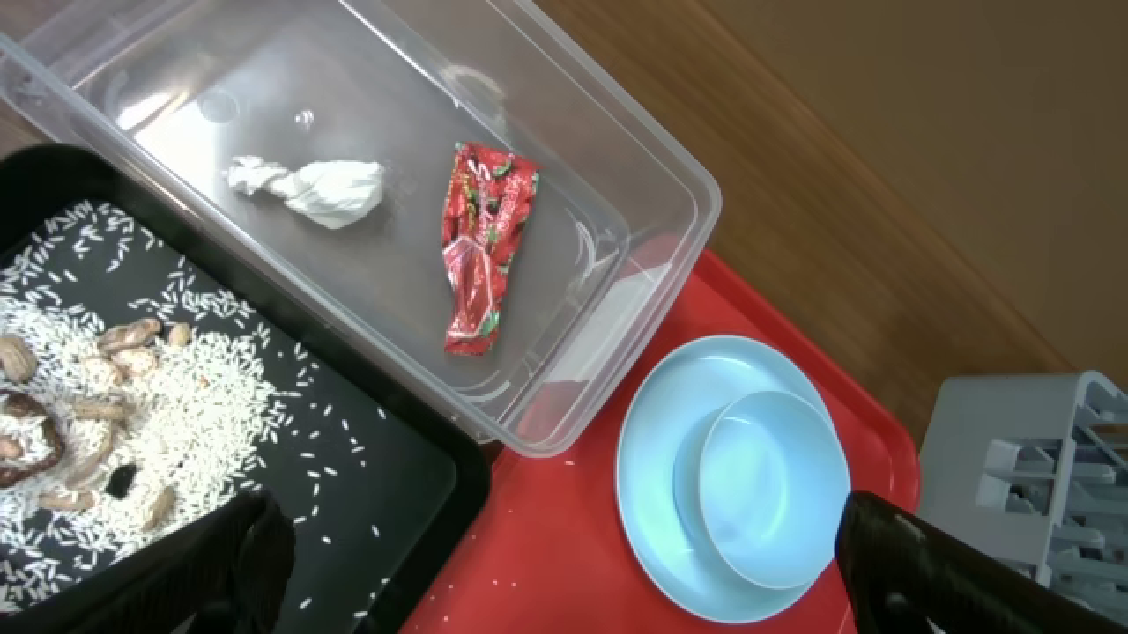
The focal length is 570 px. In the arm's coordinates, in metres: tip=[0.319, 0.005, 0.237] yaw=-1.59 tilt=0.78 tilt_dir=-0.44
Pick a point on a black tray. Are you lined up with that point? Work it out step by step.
Black tray: at (415, 467)
Where the gripper would land if lowered vertically: (396, 476)
Error right in the picture ≈ 0.010 m
Error up in the picture ≈ 0.005 m
Picture right, in the arm's axes = (cos(yaw), sin(yaw)) = (cos(-1.59), sin(-1.59)) = (-0.019, -1.000)
Picture up, in the arm's axes = (-sin(yaw), cos(yaw)) = (1.000, -0.019)
Move = error right × picture right + error up × picture up = 0.010 × (-0.019, -1.000) + 0.005 × (1.000, -0.019) = (0.005, -0.010) m
New position = tip + move = (0.319, 0.005) + (0.005, -0.010) = (0.324, -0.005) m
Length of the move = √(0.005² + (-0.010)²) = 0.011 m
Lined up (within 0.02 m)? 0.011 < 0.02, so yes
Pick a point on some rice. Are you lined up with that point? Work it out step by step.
Rice: at (178, 395)
Where the gripper would land if lowered vertically: (396, 476)
Error right in the picture ≈ -0.109 m
Error up in the picture ≈ 0.040 m
Picture right, in the arm's axes = (cos(yaw), sin(yaw)) = (cos(-1.59), sin(-1.59)) = (-0.019, -1.000)
Picture up, in the arm's axes = (-sin(yaw), cos(yaw)) = (1.000, -0.019)
Move = error right × picture right + error up × picture up = -0.109 × (-0.019, -1.000) + 0.040 × (1.000, -0.019) = (0.042, 0.108) m
New position = tip + move = (0.319, 0.005) + (0.042, 0.108) = (0.361, 0.113) m
Length of the move = √(0.042² + 0.108²) = 0.116 m
Lined up (within 0.02 m)? 0.116 ≥ 0.02, so no
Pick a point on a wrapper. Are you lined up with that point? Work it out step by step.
Wrapper: at (480, 245)
Where the gripper would land if lowered vertically: (396, 476)
Error right in the picture ≈ 0.038 m
Error up in the picture ≈ 0.136 m
Picture right, in the arm's axes = (cos(yaw), sin(yaw)) = (cos(-1.59), sin(-1.59)) = (-0.019, -1.000)
Picture up, in the arm's axes = (-sin(yaw), cos(yaw)) = (1.000, -0.019)
Move = error right × picture right + error up × picture up = 0.038 × (-0.019, -1.000) + 0.136 × (1.000, -0.019) = (0.135, -0.041) m
New position = tip + move = (0.319, 0.005) + (0.135, -0.041) = (0.454, -0.036) m
Length of the move = √(0.135² + (-0.041)²) = 0.141 m
Lined up (within 0.02 m)? 0.141 ≥ 0.02, so no
